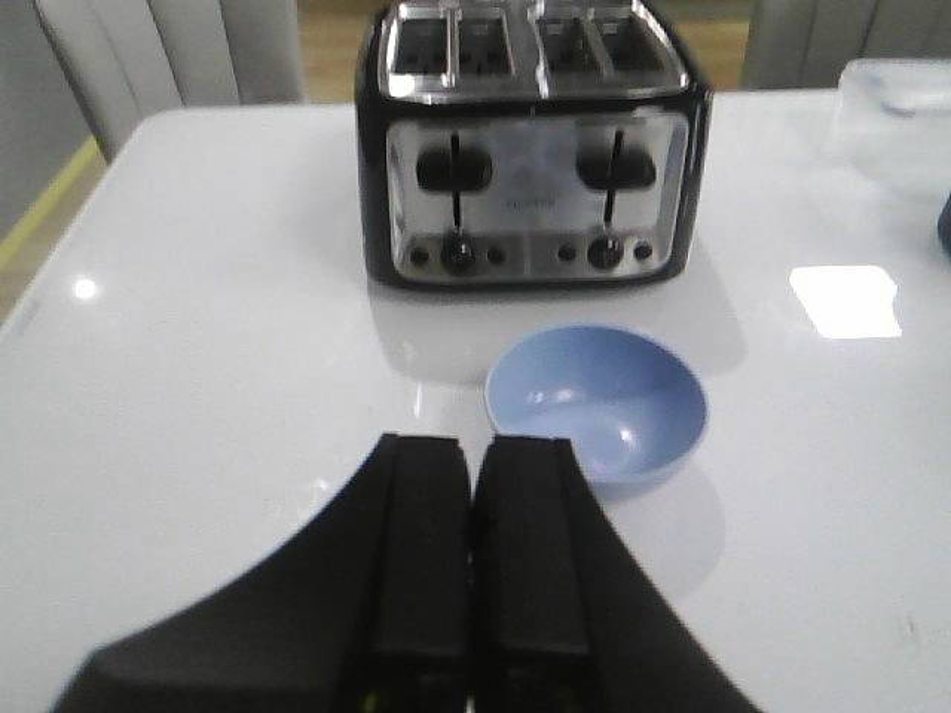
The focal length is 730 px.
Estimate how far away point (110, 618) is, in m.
0.397
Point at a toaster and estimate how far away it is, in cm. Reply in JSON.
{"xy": [532, 129], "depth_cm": 50.5}
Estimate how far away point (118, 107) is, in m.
1.433
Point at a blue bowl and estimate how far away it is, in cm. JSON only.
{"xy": [602, 386], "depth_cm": 50.0}
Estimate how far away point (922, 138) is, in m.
0.701
